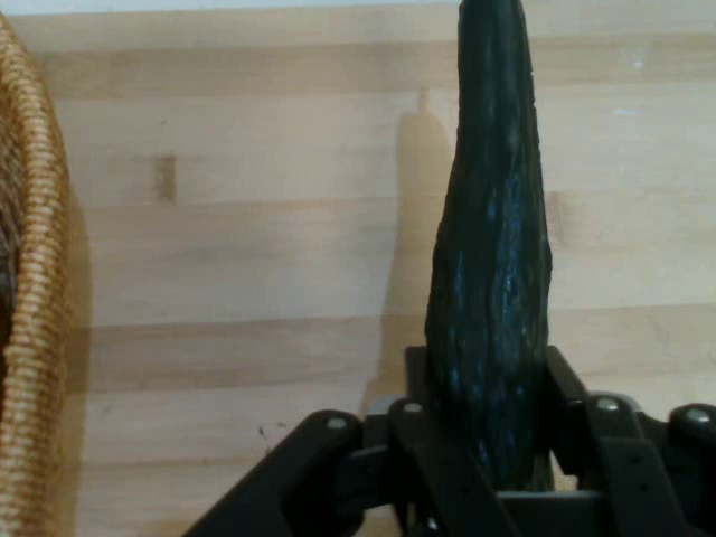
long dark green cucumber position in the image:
column 492, row 280
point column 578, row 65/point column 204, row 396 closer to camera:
point column 204, row 396
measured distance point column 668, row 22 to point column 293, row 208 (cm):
19
